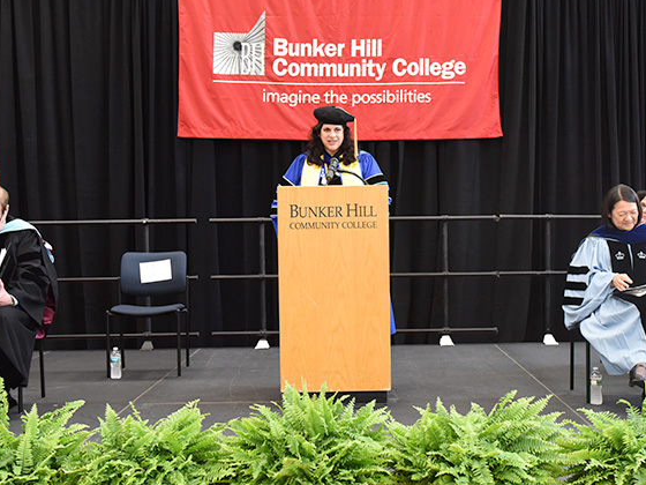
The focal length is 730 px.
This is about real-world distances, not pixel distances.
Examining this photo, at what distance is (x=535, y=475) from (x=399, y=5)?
4.36 metres

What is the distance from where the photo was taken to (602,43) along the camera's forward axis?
585cm

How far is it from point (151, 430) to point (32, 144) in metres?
4.24

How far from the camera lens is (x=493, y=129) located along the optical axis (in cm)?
571

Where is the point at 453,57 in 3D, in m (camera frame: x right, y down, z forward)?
(1.01, -1.43, 5.66)

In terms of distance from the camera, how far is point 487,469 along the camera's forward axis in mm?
2002

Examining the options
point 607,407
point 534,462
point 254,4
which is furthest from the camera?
point 254,4

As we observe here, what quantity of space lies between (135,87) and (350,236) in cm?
291

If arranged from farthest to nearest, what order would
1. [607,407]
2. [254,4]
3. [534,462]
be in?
[254,4]
[607,407]
[534,462]

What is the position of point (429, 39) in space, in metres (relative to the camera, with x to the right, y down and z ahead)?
(0.82, -1.56, 5.67)

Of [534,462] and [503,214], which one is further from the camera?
[503,214]

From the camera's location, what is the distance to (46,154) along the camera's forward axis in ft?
19.1

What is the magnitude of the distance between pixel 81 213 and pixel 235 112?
1452 mm

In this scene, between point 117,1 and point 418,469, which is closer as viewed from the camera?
point 418,469

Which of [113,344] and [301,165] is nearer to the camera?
[301,165]

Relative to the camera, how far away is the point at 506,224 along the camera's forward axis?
5.89 metres

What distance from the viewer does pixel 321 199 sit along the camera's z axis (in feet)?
11.6

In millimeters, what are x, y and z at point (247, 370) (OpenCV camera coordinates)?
(-490, 829, 4761)

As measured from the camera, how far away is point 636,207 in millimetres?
3780

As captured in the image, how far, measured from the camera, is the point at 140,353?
18.1 feet

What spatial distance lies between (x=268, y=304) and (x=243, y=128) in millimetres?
1403

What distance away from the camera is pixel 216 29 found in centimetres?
564

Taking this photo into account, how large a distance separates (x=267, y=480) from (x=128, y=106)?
4.30 metres
